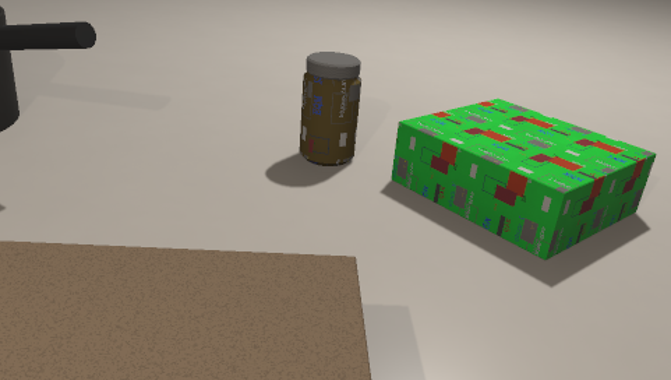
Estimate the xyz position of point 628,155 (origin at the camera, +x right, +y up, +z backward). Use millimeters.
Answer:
(272, 32, -569)

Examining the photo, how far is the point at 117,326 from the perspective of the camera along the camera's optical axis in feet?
0.810

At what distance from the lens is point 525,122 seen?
63.4cm

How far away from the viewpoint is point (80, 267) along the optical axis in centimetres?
28.2

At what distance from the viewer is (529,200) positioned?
0.510 metres

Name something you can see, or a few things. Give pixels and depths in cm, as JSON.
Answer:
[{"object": "jar", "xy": [329, 108], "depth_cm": 61.9}]

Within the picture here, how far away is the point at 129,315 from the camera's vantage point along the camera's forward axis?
0.254 m

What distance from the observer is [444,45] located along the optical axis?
4.046ft

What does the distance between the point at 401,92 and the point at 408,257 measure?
464 millimetres

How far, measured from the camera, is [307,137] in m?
0.642

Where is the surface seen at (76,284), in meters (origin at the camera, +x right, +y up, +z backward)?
(-0.115, -0.042, -0.270)

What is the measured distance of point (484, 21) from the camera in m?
1.509
